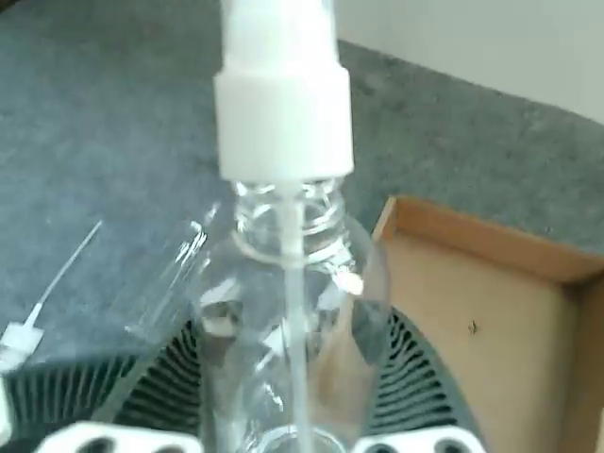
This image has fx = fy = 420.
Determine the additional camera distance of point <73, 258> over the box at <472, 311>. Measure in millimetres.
Looks like 46 mm.
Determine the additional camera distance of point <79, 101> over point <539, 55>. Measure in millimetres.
Looks like 73 mm.
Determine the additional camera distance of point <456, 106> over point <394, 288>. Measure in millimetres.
Looks like 89 mm.
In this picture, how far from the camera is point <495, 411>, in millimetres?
It's roughly 263 mm from the lens.
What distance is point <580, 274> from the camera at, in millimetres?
Somewhere near 286 mm.
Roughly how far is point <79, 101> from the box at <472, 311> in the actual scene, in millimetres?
I get 417 mm.
